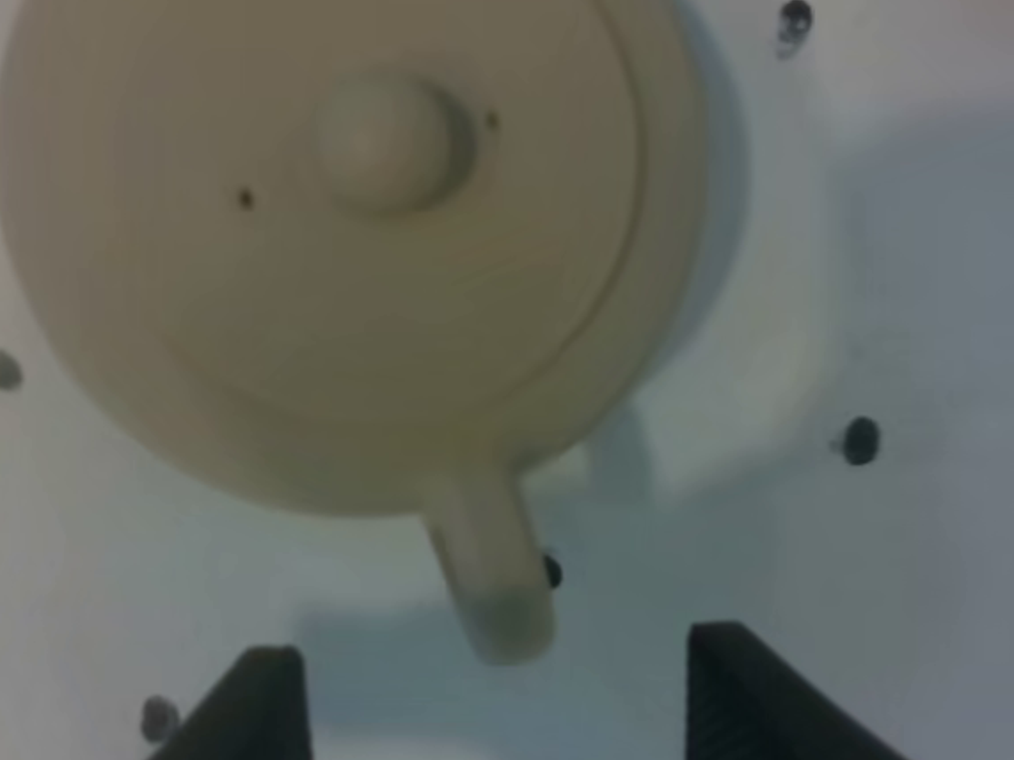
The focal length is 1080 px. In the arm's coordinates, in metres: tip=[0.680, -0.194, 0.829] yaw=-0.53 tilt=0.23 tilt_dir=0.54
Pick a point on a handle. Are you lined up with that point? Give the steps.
Handle: pixel (491, 579)
Going straight down, the gripper lands at: (454, 635)
Error right in the image ≈ 0.004 m
Error up in the image ≈ 0.008 m
Image right, in the arm's axes = (cos(yaw), sin(yaw)) = (cos(-0.53), sin(-0.53)) = (0.863, -0.506)
Image up, in the arm's axes = (-sin(yaw), cos(yaw)) = (0.506, 0.863)
Move = error right × image right + error up × image up = 0.004 × (0.863, -0.506) + 0.008 × (0.506, 0.863) = (0.008, 0.005) m
Target = tip + move = (0.680, -0.194) + (0.008, 0.005) = (0.688, -0.189) m
Distance to move = √(0.008² + 0.005²) = 0.009 m
Lined up (within 0.02 m)? 0.009 < 0.02, so yes
